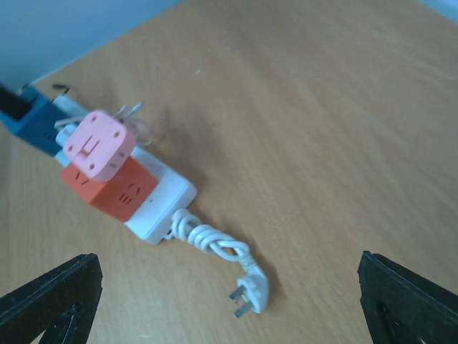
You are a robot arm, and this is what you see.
- Determine if the end effector, advanced 87 mm along its pointing direction, would still be short of the pink plug. Yes or no?
- yes
- Determine if the end effector, advanced 200 mm along its pointing direction, would still be short of the small connector located at (252, 289). Yes or no?
- no
- The pink plug, relative to the gripper: left side or right side?
- left
